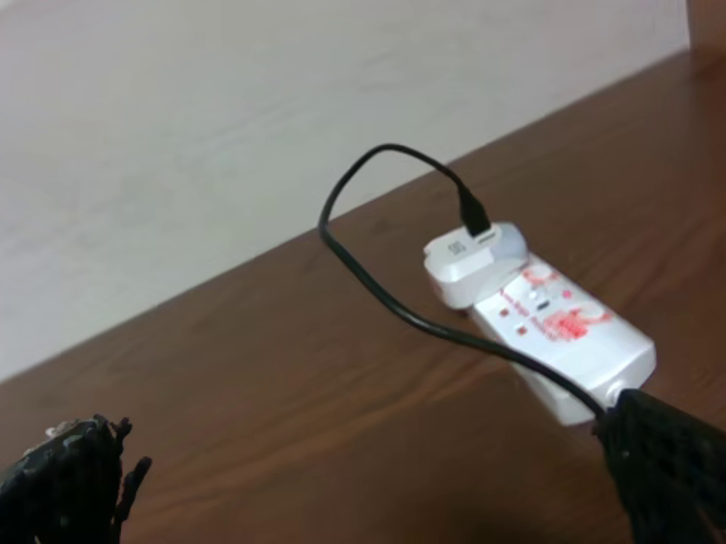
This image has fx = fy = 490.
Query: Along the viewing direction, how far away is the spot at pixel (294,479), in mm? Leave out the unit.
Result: 314
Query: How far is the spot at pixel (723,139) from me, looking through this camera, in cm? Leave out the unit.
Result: 44.0
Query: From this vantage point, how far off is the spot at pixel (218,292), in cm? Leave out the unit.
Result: 57.6
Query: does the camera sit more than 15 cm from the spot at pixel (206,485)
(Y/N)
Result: Y.
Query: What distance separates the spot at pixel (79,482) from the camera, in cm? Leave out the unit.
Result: 8.2
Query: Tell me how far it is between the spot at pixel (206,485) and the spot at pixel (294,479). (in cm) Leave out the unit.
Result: 7.0
